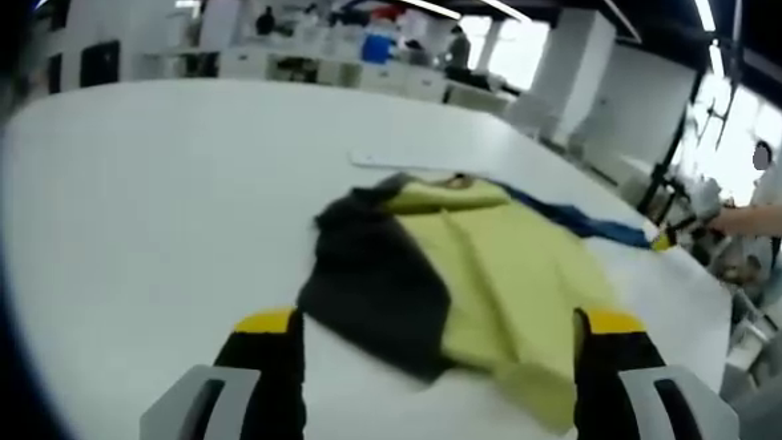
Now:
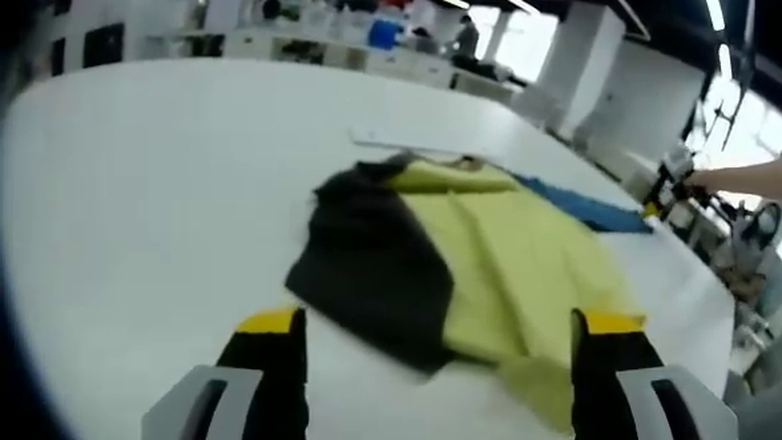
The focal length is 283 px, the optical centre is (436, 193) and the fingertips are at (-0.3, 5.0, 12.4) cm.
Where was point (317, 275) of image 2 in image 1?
[322, 297]
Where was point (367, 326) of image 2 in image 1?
[367, 337]
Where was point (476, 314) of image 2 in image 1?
[471, 325]
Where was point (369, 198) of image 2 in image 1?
[366, 223]
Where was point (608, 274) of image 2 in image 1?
[599, 282]
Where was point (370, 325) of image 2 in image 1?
[372, 338]
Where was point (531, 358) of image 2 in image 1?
[521, 364]
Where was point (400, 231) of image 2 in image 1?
[398, 251]
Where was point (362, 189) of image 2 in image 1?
[359, 214]
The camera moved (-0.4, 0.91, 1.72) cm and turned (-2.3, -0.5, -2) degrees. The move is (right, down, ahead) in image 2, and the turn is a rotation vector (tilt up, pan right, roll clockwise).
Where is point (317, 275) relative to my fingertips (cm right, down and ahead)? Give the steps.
In image 1: (322, 297)
Lens distortion: too large to triangulate
Depth ≈ 17.7 cm
Right of the camera ≈ -8.3 cm
Down from the camera ≈ 5.7 cm
From the fingertips = (right, down, depth) − fingertips = (-8.3, 5.7, 17.7) − (-0.3, 5.0, 12.4) = (-8.0, 0.7, 5.3) cm
Between the fingers? no
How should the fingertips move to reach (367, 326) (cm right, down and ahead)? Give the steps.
In image 1: (367, 337)
Lens distortion: too large to triangulate
Depth ≈ 15.8 cm
Right of the camera ≈ -4.3 cm
Down from the camera ≈ 8.2 cm
From the fingertips = (right, down, depth) − fingertips = (-4.3, 8.2, 15.8) − (-0.3, 5.0, 12.4) = (-4.0, 3.2, 3.4) cm
Between the fingers? no
